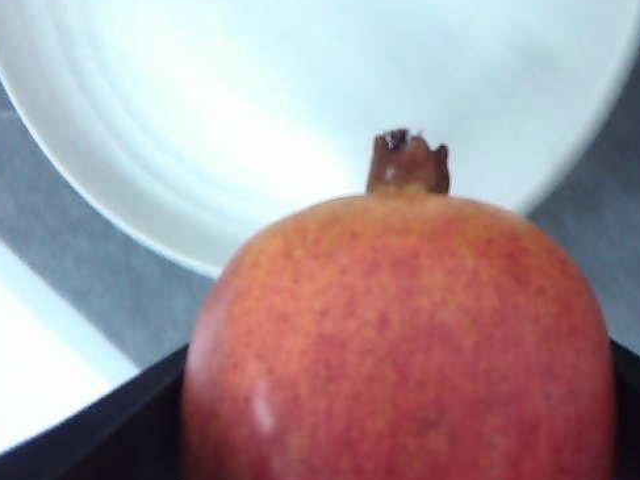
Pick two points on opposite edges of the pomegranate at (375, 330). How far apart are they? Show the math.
Physical size ≈ 6.6 cm
Endpoints: (195, 330), (605, 330)
Size in pixels = 605 - 195 = 410 px
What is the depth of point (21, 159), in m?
0.22
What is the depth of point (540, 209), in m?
0.19
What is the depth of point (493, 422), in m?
0.08
